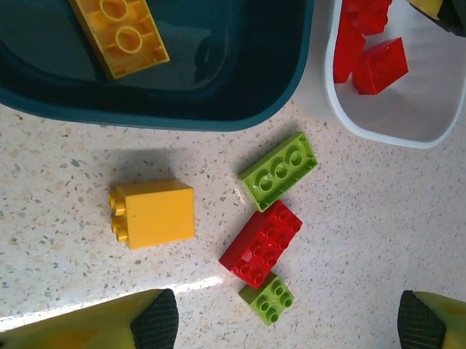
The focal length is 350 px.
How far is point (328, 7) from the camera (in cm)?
20.3
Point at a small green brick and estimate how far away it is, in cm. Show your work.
Pixel: (274, 175)
Opposite edges: (267, 154), (292, 186)
Apparent size = √((292 − 267)² + (186 − 154)²) = 41 px
Physical size ≈ 3.3 cm
Depth = focal length × physical size / apparent size = 350 × 3.3 / 41 = 28.2 cm
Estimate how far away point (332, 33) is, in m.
0.200
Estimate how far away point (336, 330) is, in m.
0.359
